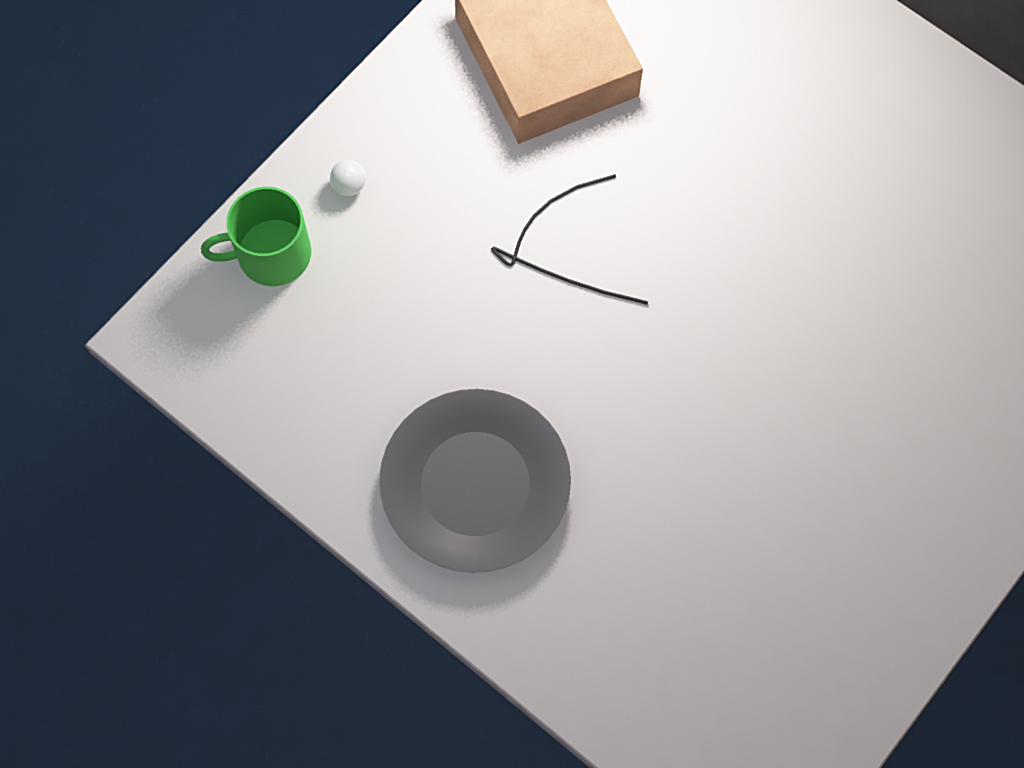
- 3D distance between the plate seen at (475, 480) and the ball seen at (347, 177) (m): 0.39
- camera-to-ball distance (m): 1.96
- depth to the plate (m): 1.88
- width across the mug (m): 0.10
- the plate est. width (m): 0.21
